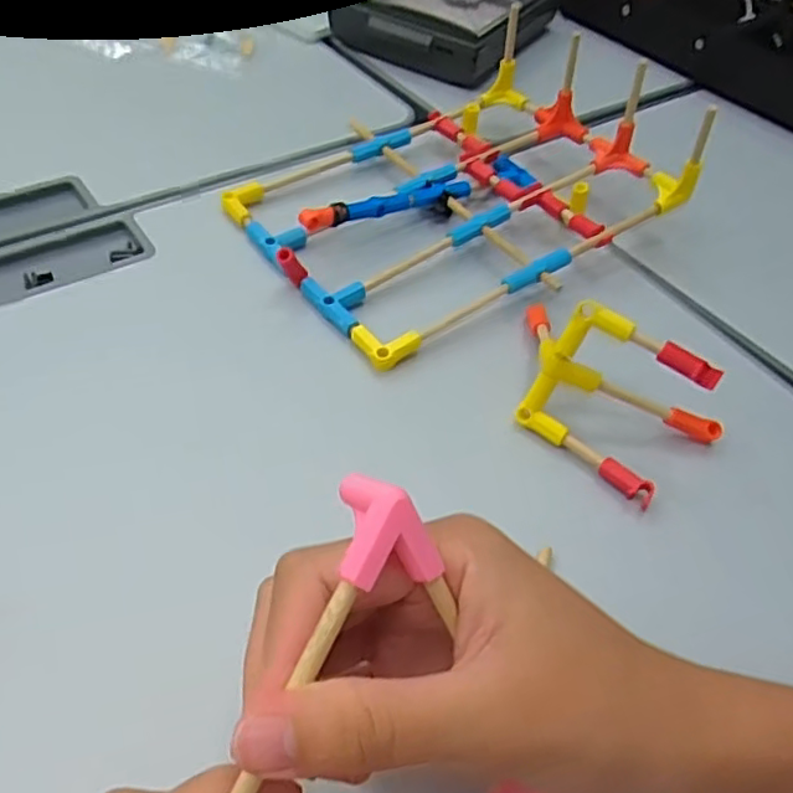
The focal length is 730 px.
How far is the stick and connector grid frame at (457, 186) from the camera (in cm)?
41.0
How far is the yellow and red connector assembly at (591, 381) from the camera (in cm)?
32.3
